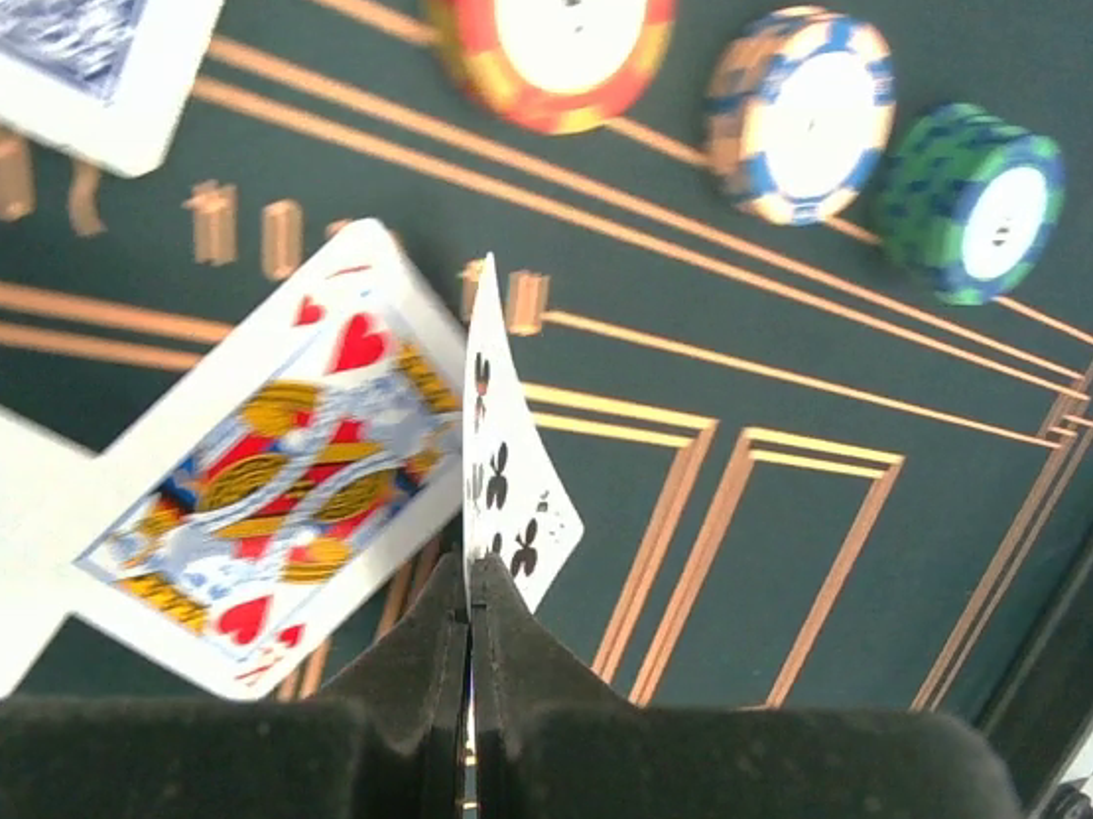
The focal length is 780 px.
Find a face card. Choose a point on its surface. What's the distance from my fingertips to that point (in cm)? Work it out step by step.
Where the fingertips would meet: at (471, 573), depth ~ 14.9 cm
Face card: at (292, 471), depth ~ 15.1 cm
Forward = object depth - fingertip depth = 15.1 - 14.9 = 0.2 cm
Right of the fingertips ~ -3.5 cm
Down from the fingertips ~ -2.0 cm
Distance = sqrt(forward**2 + right**2 + down**2) = sqrt(0.2**2 + (-3.5)**2 + (-2.0)**2) = 4.0 cm
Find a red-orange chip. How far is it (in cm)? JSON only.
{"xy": [554, 60], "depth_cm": 12.7}
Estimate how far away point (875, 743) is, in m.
0.03
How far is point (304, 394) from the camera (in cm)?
14.5
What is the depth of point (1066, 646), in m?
0.36
